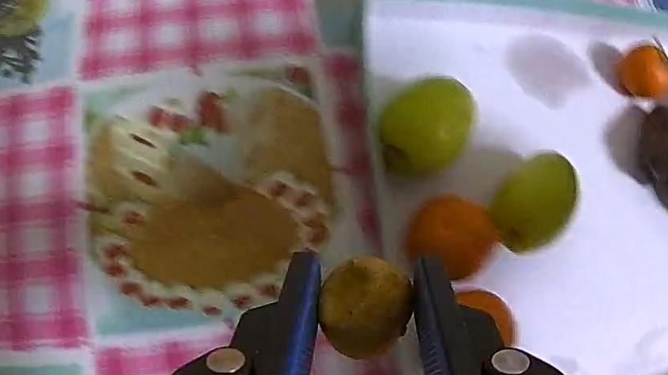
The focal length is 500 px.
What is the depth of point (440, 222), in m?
0.185
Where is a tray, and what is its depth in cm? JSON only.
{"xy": [636, 294], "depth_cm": 21.6}
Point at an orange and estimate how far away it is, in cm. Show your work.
Pixel: (453, 229)
Edge pixels: (412, 218), (489, 252)
Apparent span = √((489 − 412)² + (252 − 218)²) = 84 px
Real span ≈ 3.3 cm
Depth = focal length × real span ÷ apparent span = 500 × 3.3 ÷ 84 = 19.6 cm
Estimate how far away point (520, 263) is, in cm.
21.2
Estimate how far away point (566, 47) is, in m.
0.276
